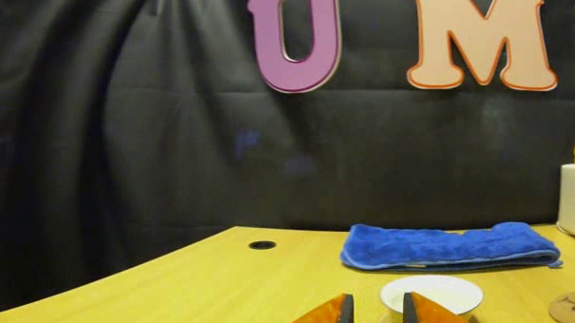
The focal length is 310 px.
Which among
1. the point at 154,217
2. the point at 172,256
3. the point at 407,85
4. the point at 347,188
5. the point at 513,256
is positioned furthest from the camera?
the point at 154,217

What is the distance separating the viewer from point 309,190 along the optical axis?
0.65 meters

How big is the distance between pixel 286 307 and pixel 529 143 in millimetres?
559

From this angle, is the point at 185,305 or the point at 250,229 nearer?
the point at 185,305

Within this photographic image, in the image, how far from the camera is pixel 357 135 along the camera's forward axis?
1.964 ft

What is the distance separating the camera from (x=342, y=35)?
1.913ft

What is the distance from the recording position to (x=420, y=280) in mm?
237

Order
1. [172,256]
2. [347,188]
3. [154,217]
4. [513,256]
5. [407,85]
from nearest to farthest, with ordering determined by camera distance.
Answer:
[513,256], [172,256], [407,85], [347,188], [154,217]

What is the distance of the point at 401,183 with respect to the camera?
1.904 feet

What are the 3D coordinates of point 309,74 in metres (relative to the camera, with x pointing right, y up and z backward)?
(0.037, 0.196, -0.585)

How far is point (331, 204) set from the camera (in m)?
0.64

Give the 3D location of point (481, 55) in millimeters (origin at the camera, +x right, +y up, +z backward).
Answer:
(366, 247, -476)

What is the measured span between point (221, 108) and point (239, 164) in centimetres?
15.4

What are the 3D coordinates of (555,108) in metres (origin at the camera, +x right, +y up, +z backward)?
(0.533, 0.131, -0.431)

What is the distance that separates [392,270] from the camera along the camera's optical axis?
38.0cm

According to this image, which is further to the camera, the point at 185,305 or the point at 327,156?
the point at 327,156

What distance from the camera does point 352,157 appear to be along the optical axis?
0.61 metres

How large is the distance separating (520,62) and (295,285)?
0.62 metres

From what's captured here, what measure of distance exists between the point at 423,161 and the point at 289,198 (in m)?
0.30

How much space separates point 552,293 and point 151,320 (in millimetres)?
443

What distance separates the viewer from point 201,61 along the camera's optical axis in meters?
0.71

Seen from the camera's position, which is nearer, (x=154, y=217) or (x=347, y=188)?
(x=347, y=188)

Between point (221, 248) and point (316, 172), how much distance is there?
264mm
